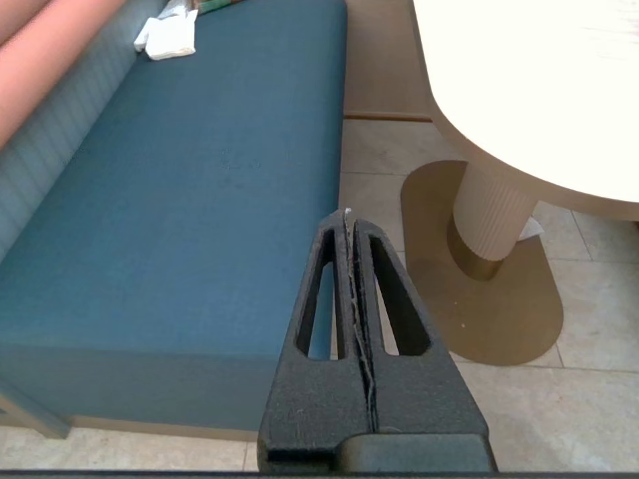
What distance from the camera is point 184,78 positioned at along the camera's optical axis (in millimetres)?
996

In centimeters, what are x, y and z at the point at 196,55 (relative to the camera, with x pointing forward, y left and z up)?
(106.2, 29.9, 44.6)

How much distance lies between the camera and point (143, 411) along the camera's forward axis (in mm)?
759

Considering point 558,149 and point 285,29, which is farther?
point 285,29

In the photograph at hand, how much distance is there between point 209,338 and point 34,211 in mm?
405

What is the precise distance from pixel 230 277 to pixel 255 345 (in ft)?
0.380

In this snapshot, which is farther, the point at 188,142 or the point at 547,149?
the point at 188,142

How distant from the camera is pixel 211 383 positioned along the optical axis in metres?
0.627

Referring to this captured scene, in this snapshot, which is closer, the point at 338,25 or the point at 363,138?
the point at 338,25

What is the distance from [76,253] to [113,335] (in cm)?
17.1

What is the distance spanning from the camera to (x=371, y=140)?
64.75 inches

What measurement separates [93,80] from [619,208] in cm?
94.3

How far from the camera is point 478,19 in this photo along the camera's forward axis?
21.43 inches

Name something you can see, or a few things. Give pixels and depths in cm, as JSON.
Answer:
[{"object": "dark blue bench seat", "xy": [197, 199], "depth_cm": 72.8}, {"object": "table", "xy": [547, 99], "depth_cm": 42.7}]

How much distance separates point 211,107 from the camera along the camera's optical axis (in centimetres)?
91.0

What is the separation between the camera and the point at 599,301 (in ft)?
3.995

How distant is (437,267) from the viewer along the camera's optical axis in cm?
124.5

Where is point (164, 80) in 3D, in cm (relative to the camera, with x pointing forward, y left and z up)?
(98.8, 35.2, 35.9)
